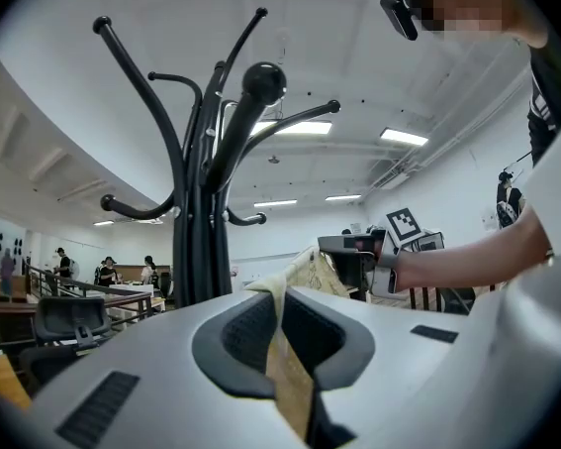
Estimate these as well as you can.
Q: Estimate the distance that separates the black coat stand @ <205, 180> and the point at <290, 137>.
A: 9.8 feet
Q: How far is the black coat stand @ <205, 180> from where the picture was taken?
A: 0.4 feet
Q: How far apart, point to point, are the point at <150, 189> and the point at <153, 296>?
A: 6.4 feet
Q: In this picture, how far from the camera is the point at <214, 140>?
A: 0.5 feet
